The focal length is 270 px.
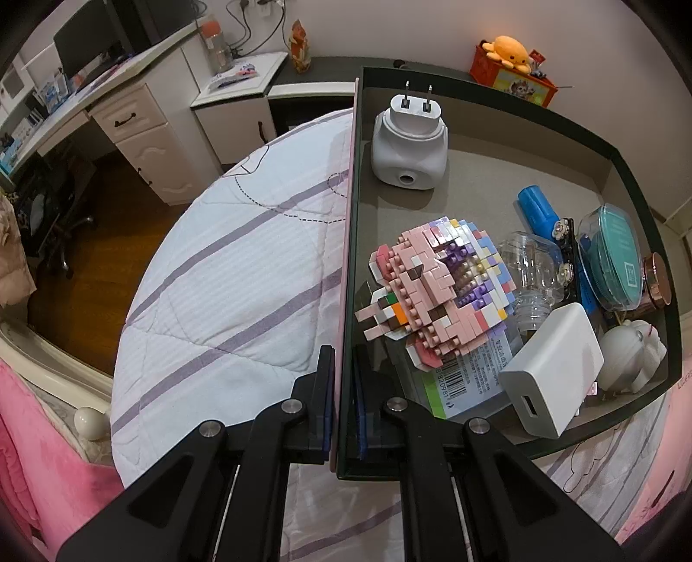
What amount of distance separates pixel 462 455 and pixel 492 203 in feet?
0.538

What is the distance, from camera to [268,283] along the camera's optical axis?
0.486ft

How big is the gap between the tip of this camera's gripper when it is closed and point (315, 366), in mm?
14

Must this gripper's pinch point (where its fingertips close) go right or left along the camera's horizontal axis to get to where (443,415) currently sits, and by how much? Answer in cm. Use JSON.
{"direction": "right", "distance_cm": 4.2}

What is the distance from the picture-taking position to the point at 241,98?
698mm

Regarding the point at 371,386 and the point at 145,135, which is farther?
the point at 145,135

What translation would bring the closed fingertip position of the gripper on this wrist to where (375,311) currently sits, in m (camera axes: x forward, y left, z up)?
(-0.039, -0.013, 0.025)

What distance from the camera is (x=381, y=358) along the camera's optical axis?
0.130 metres

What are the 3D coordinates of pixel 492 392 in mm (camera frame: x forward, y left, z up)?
(93, -65, -46)

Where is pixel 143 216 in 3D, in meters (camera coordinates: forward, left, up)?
(1.060, 0.999, 0.345)

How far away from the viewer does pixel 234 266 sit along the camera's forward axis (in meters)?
0.153

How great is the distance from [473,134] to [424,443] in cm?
22.7

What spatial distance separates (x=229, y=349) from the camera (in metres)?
0.135

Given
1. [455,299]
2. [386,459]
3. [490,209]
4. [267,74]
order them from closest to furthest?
1. [386,459]
2. [455,299]
3. [490,209]
4. [267,74]

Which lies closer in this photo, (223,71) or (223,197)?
(223,197)

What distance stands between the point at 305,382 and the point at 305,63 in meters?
1.087

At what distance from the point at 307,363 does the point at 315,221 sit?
8.5cm

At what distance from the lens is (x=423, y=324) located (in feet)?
0.275

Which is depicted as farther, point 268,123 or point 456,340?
point 268,123

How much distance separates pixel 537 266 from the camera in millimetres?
128

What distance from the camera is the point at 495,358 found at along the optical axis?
0.097m

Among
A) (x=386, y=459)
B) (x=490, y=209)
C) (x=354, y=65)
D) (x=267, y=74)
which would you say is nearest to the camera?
(x=386, y=459)

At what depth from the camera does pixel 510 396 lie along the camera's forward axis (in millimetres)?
89

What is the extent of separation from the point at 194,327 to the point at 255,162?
129 mm

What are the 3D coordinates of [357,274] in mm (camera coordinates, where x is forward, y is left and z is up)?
(145, -10, 6)

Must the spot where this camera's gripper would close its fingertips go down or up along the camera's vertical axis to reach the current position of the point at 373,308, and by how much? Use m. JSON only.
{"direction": "up", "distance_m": 0.027}

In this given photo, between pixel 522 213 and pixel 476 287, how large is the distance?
0.125 m
